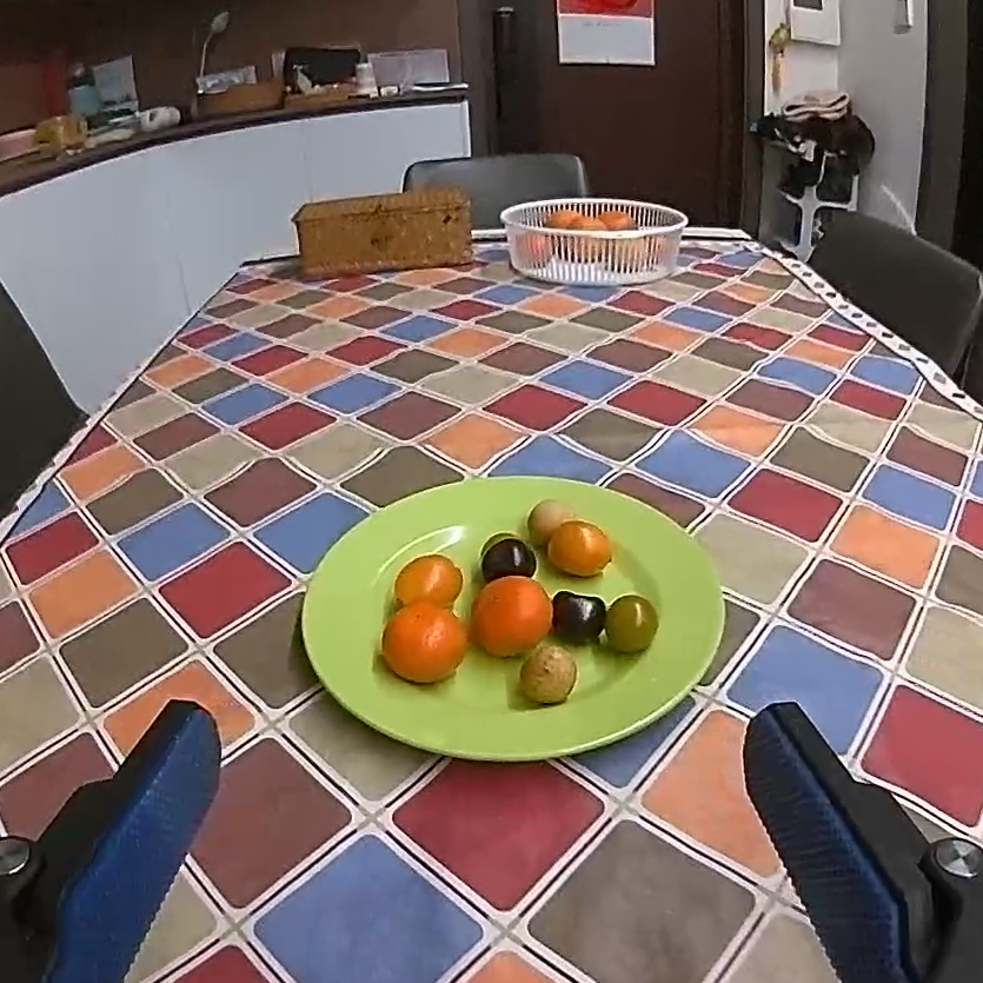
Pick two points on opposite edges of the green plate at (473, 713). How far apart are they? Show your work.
True size ≈ 21.6 cm
Edge pixels: (303, 619), (723, 619)
Size in pixels = 723 - 303 = 420 px
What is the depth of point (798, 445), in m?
0.53
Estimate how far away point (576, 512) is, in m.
0.43
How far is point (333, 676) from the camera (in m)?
0.33
